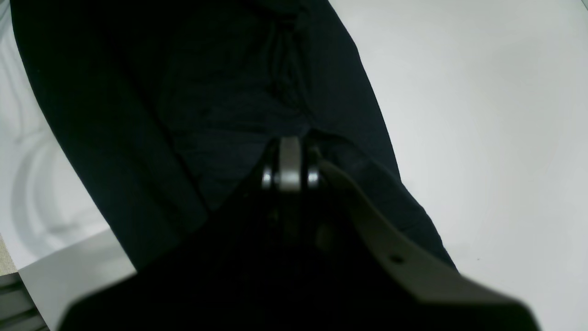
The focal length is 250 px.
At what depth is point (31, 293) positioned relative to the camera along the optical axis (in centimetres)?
24.1

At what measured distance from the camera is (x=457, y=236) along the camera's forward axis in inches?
9.08

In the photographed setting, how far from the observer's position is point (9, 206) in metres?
0.24

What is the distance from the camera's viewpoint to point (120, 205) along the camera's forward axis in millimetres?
238

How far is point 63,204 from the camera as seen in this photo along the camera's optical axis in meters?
0.24

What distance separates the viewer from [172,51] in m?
0.24

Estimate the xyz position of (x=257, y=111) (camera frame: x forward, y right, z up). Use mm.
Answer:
(238, -35, 52)

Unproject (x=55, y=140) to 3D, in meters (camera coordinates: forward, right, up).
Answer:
(0.247, -0.238, 0.025)

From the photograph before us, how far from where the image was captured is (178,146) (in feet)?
0.78

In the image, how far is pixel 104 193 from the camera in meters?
0.24

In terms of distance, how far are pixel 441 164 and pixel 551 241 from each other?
0.12 m

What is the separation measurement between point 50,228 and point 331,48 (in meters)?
0.33

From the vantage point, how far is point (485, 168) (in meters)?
0.23

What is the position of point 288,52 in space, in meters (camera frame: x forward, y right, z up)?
(0.241, -0.006, 0.108)

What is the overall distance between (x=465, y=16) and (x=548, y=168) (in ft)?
0.54

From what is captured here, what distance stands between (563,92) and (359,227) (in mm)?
308

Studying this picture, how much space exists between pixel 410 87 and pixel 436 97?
0.03 meters

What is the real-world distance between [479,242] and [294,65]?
238mm
